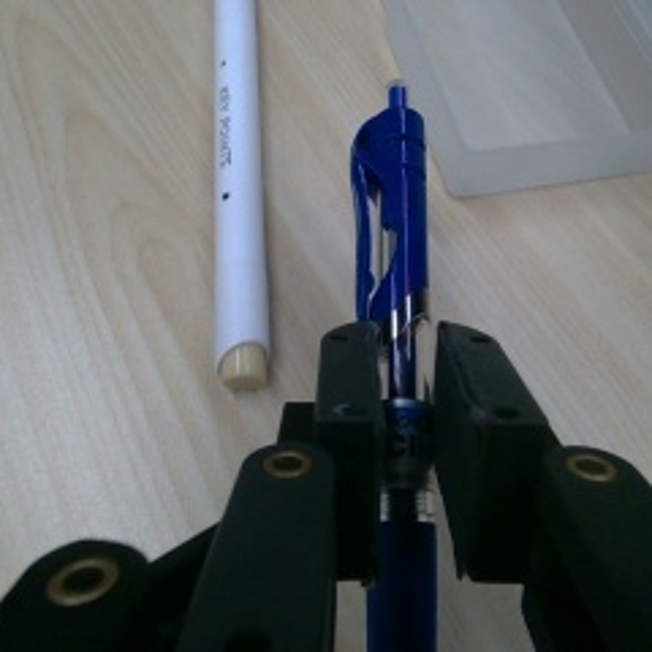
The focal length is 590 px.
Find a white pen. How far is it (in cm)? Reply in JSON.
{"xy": [237, 229], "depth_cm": 14.7}
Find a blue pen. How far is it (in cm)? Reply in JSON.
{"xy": [387, 167], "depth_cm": 11.5}
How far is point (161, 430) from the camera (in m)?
0.14
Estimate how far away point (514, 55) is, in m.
0.20
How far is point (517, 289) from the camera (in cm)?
15.9
